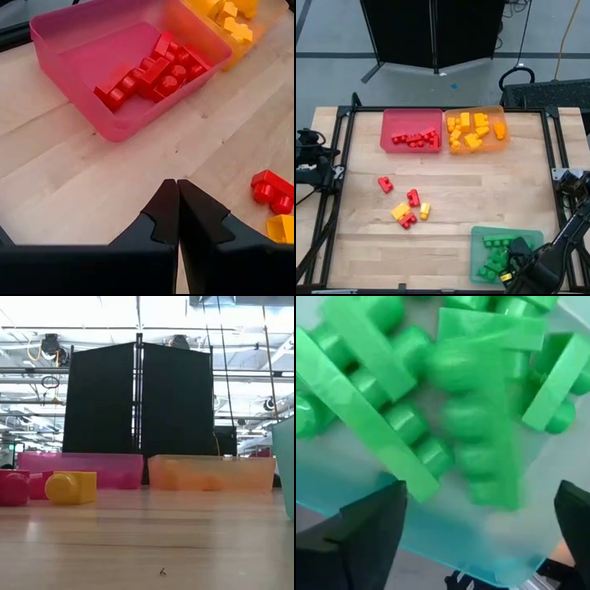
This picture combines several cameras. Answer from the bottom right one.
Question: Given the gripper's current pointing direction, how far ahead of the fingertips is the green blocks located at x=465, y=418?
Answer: 4.2 centimetres

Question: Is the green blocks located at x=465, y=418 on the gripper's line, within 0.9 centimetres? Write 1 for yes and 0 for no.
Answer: 0

